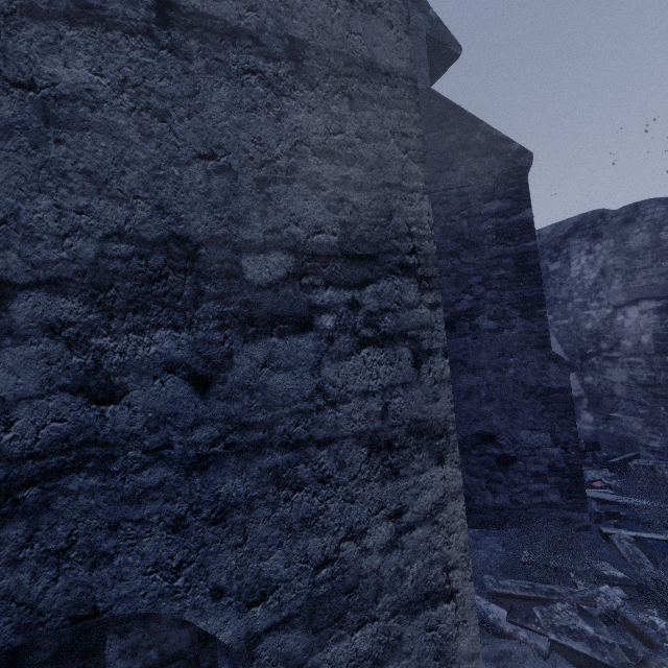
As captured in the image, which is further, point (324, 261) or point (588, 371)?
point (588, 371)

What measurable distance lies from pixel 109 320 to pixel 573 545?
4.89 metres

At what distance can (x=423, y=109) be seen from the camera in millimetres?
4707

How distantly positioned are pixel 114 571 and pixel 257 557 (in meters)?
0.49

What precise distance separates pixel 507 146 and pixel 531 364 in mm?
2897

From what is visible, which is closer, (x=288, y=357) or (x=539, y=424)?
(x=288, y=357)

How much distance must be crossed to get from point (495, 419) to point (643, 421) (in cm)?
311

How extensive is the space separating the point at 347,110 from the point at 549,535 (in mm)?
4834

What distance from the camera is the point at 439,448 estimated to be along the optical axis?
1.73m

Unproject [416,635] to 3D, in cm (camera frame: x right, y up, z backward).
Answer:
(40, -146, -162)

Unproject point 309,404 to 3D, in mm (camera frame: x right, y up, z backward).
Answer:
(-107, -307, -1455)

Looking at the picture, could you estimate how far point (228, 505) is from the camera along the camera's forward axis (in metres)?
1.30

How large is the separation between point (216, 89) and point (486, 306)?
13.6 feet

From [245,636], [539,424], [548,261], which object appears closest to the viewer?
[245,636]

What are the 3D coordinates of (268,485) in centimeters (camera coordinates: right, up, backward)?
(-27, -62, -137)

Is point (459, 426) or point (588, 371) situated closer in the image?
point (459, 426)

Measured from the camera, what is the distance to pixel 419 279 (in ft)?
5.65

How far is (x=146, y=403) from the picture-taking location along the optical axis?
3.97 ft

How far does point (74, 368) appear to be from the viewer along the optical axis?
3.70 feet

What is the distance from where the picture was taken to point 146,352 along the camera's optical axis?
1.22m

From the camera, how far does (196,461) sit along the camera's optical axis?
1.27 meters

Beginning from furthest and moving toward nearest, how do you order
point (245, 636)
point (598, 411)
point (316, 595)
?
1. point (598, 411)
2. point (316, 595)
3. point (245, 636)

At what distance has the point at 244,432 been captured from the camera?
134cm
